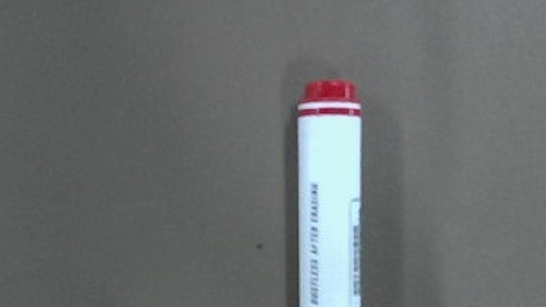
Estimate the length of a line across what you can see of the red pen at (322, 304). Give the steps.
Actual size ≈ 1.5 cm
Endpoints: (299, 304), (360, 304)
Apparent size = 360 − 299 = 61 px
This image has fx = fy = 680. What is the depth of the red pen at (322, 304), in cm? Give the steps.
Distance = focal length × actual size ÷ apparent size = 680 × 1.5 ÷ 61 = 16.7 cm
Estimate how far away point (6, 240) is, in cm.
17.8
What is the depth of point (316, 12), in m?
0.18
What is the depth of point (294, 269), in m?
0.18
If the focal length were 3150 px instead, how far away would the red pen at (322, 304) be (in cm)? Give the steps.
Distance = focal length × actual size ÷ apparent size = 3150 × 1.5 ÷ 61 = 77.5 cm
